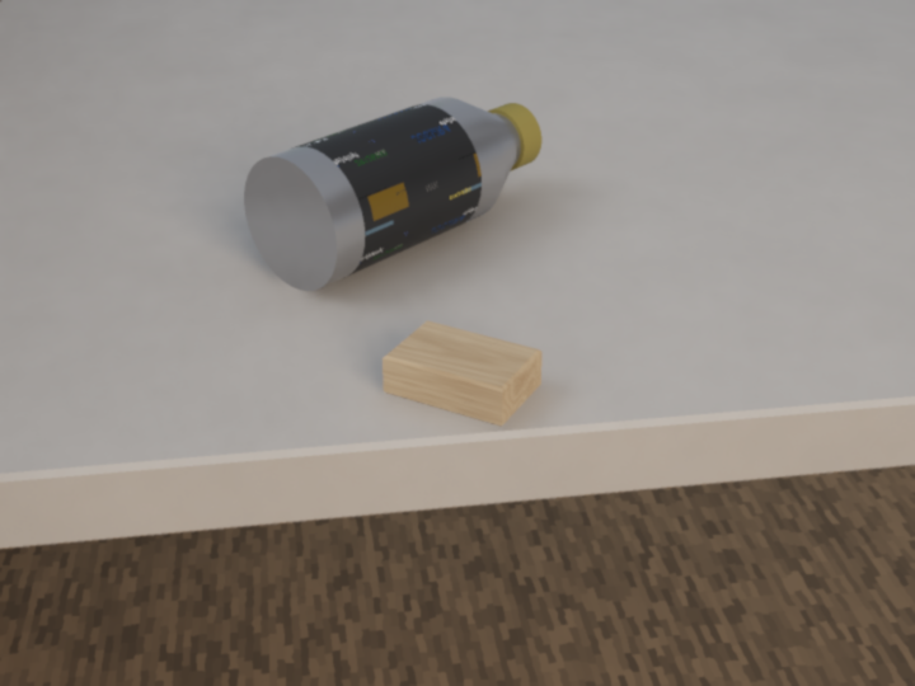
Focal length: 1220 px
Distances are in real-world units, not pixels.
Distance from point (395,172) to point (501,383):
12.4 centimeters
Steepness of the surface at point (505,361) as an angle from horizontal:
0 degrees
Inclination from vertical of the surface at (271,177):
0 degrees
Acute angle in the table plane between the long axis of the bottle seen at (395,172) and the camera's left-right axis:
48 degrees
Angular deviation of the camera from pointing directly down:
60 degrees
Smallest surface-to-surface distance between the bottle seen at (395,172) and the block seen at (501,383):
5.2 centimeters
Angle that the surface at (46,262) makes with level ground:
0 degrees
